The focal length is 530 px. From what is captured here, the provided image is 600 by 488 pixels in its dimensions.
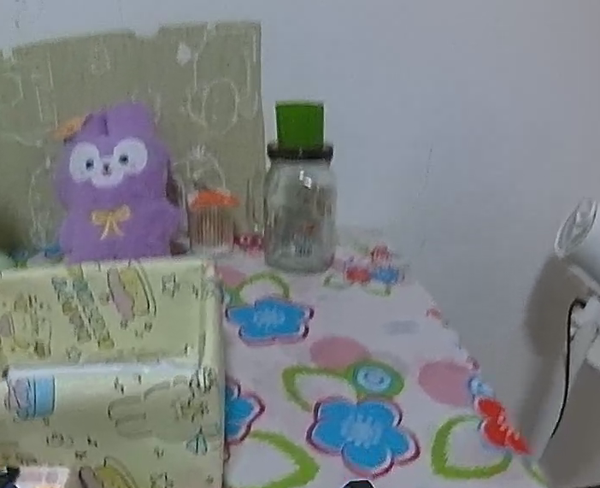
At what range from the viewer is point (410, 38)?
2.157ft

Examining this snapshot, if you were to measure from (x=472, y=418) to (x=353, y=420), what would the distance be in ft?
0.314

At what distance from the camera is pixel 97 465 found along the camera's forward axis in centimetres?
25.7

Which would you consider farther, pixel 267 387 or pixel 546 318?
pixel 546 318

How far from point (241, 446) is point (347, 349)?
15.2cm

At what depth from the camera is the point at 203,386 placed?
0.818 ft

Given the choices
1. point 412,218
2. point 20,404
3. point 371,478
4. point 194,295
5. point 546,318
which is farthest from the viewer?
point 546,318

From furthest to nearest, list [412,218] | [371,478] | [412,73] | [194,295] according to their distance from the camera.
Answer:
[412,218]
[412,73]
[194,295]
[371,478]

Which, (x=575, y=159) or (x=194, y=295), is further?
(x=575, y=159)

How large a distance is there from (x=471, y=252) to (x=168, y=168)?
45.7 cm

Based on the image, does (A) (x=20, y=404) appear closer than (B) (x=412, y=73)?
Yes

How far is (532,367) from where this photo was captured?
87.9 cm

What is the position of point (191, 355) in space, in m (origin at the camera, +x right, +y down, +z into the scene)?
(-0.085, 0.087, 0.402)

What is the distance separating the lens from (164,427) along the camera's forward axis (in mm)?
255

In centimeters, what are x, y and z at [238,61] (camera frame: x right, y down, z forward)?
(-6.8, -23.2, 63.8)

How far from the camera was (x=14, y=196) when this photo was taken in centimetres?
64.5

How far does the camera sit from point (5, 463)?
24.5 centimetres

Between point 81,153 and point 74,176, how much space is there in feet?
0.098

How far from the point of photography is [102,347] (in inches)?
15.28

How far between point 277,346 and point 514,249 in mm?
498

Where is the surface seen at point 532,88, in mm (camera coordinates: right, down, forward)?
(349, -238, 702)

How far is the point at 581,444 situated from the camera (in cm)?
101.9

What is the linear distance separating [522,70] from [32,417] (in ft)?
2.425
